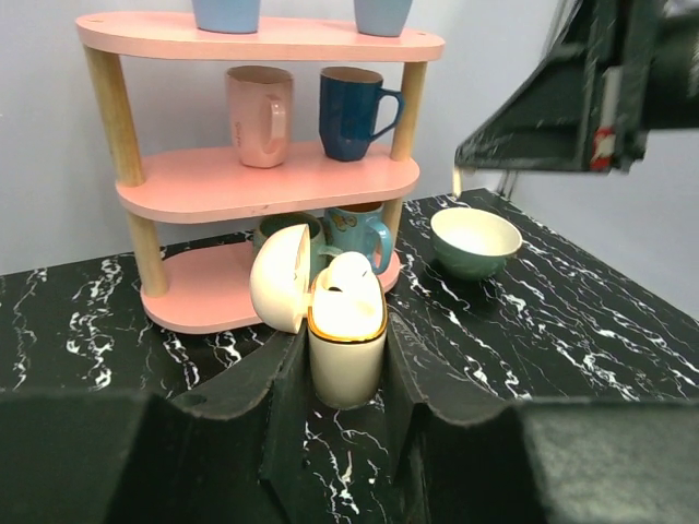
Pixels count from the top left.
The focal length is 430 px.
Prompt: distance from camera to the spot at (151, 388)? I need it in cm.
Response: 49.8

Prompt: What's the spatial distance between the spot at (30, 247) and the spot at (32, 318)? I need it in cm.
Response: 12.5

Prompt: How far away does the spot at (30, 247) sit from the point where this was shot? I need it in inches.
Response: 24.7

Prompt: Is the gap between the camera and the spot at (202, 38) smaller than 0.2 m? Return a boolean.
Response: false

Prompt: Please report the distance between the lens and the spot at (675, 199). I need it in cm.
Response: 74.5

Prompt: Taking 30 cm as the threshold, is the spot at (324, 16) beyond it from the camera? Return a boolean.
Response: true

